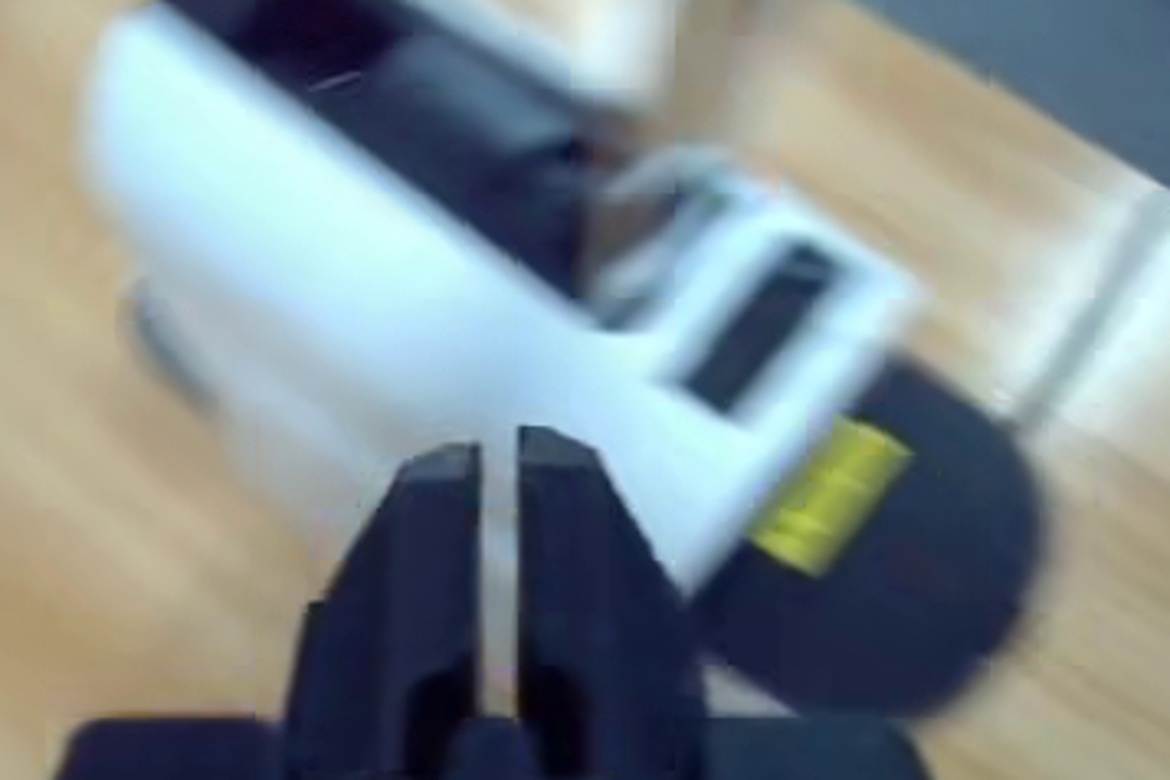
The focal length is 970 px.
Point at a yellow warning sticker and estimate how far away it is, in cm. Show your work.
Pixel: (853, 470)
Edge pixels: (802, 473), (864, 521)
Apparent size = √((864 − 802)² + (521 − 473)²) = 78 px
Actual size ≈ 1.9 cm
Depth = focal length × actual size ÷ apparent size = 970 × 1.9 ÷ 78 = 23.6 cm
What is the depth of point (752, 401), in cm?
20.0
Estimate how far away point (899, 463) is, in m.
0.251
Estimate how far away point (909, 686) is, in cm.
23.1
